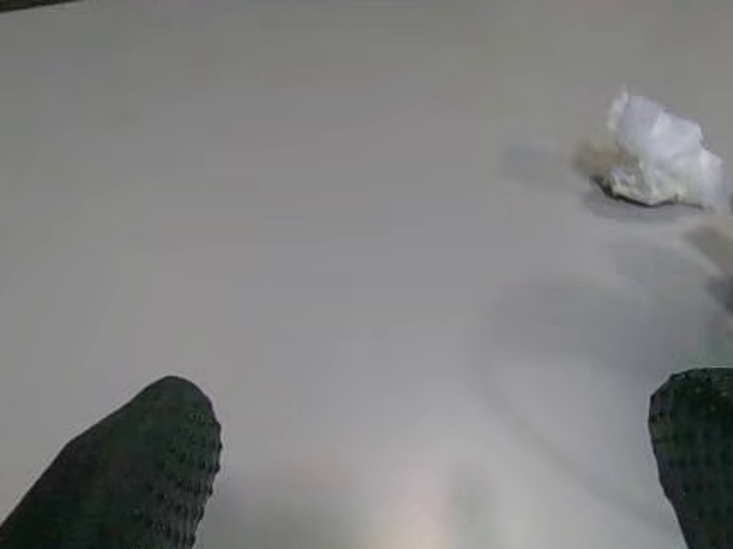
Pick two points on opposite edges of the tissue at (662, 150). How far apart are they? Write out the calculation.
Physical size ~ 4.5 cm
Endpoints: (644, 205), (674, 117)
Apparent size = sqrt((674 - 644)**2 + (205 - 117)**2) = 93 px
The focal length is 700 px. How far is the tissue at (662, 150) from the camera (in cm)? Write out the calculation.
Distance = focal length * physical size / apparent size = 700 * 4.5 / 93 = 33.9 cm
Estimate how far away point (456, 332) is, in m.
0.266
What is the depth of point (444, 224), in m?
0.325
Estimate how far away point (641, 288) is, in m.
0.303
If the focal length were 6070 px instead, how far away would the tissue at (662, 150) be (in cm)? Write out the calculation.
Distance = focal length * physical size / apparent size = 6070 * 4.5 / 93 = 293.7 cm
